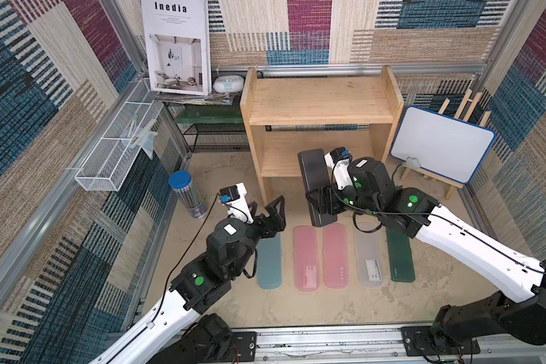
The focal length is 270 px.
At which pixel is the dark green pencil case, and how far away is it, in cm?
(402, 269), 86.2 cm
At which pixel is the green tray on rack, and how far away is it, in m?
(190, 114), 1.010 m
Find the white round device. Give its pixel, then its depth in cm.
(227, 84), 87.6 cm
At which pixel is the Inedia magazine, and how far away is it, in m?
(178, 22), 0.772 m
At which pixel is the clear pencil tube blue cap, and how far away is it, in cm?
(180, 181), 86.6 cm
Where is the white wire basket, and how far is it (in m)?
(108, 166), 0.720 m
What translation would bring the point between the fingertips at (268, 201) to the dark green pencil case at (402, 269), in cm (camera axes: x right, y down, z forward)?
40.0, 23.1, 16.4
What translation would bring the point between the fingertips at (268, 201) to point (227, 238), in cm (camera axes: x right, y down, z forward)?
-4.3, 4.5, -21.0
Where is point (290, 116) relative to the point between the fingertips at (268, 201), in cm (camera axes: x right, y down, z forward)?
5.5, -21.8, 1.1
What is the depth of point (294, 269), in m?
0.883
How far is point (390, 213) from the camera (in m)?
0.497
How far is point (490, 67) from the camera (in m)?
0.944
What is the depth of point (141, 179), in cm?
95.1
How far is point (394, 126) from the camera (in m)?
0.716
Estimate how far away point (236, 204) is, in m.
0.591
